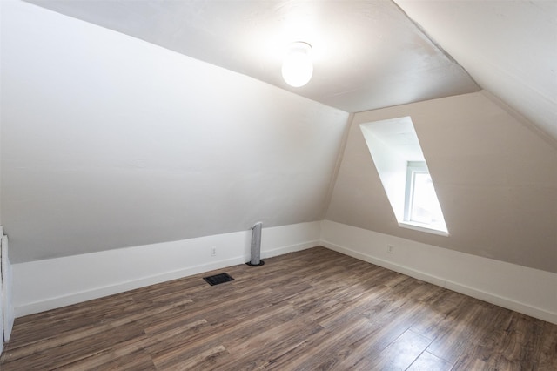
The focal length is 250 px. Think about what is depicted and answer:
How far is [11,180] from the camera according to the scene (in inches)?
68.9

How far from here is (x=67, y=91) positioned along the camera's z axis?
1.55 m

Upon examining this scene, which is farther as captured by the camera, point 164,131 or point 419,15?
point 164,131

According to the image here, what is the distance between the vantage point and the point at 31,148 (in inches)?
65.7

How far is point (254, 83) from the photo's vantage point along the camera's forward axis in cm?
214

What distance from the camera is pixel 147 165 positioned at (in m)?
2.18

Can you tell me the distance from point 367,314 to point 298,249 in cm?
200

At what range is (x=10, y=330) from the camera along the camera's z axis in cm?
202

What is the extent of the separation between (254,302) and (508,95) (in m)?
2.71

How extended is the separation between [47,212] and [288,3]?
2.38 m

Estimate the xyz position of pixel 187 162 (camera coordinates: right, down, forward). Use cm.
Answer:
(-85, -21, 236)

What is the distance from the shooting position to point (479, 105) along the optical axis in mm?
2117

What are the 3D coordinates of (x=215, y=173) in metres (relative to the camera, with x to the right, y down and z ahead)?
(-0.66, -0.12, 2.63)

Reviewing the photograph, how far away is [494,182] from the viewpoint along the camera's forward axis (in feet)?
7.83

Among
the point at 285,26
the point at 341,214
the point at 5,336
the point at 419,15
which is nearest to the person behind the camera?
the point at 419,15

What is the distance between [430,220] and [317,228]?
6.15 ft

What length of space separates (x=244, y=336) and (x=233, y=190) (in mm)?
1496

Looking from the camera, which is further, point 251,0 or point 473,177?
point 473,177

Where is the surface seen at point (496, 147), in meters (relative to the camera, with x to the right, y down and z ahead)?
(1.90, -0.33, 2.21)

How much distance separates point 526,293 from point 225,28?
3.85 meters

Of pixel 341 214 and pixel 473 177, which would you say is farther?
pixel 341 214

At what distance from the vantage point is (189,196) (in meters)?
2.69

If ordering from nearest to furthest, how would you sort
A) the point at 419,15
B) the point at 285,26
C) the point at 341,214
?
the point at 419,15 → the point at 285,26 → the point at 341,214
